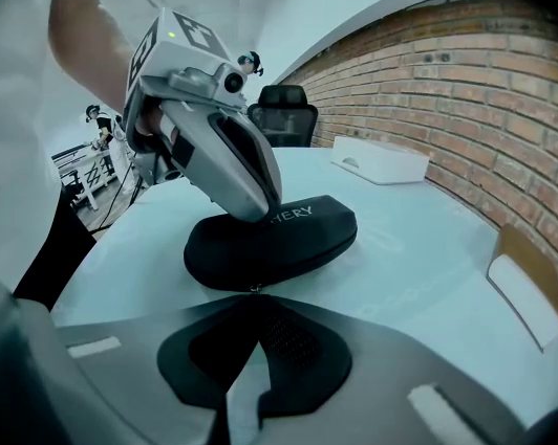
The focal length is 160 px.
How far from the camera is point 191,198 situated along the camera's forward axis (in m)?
0.27

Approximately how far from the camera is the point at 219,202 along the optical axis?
3.70 inches

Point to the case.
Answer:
(272, 246)

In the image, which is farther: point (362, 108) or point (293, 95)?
point (293, 95)

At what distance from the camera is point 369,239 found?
0.636 feet

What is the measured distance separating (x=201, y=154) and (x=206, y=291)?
0.375 ft

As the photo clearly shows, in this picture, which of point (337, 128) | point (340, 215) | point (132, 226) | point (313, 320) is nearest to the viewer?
point (313, 320)

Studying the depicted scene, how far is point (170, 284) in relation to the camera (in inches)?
5.05

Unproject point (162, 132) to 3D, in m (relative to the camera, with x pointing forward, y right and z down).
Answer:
(0.090, -0.086, -0.068)

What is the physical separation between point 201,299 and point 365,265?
165 millimetres

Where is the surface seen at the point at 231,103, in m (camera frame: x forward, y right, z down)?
(0.120, -0.042, -0.110)

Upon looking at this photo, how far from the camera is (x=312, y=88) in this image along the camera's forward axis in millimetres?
1174

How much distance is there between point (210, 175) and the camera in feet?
0.28

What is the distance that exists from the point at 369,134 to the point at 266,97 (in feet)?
2.57

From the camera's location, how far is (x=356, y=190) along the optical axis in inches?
12.73

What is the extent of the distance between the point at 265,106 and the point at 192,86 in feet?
3.98

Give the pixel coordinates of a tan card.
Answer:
(529,282)

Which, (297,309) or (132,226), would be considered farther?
(132,226)

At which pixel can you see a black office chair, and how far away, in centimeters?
(283, 114), 104.5 centimeters

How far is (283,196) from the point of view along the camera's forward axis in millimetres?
285
